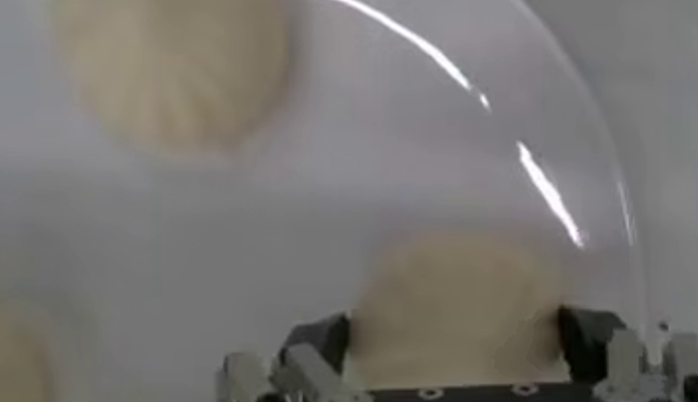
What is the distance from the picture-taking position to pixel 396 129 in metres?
0.25

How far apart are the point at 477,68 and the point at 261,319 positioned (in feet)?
0.41

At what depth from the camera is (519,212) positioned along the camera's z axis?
0.819 ft

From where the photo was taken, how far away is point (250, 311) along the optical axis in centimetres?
24.8

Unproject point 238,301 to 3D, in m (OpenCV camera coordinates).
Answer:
(-0.040, 0.037, 0.249)

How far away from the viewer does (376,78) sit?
0.25 m

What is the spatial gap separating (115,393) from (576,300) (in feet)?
0.57

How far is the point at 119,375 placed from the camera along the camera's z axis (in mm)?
245

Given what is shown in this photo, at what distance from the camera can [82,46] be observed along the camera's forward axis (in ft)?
0.81

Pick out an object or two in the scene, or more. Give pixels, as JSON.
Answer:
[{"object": "steamed baozi", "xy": [451, 313]}]

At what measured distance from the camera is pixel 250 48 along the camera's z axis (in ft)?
0.81

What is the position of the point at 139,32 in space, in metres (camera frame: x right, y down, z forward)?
(-0.076, -0.062, 0.245)

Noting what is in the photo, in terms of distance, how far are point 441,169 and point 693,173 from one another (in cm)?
10.9

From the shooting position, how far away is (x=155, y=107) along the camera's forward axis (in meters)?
0.25

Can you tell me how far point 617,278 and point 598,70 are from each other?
0.285ft
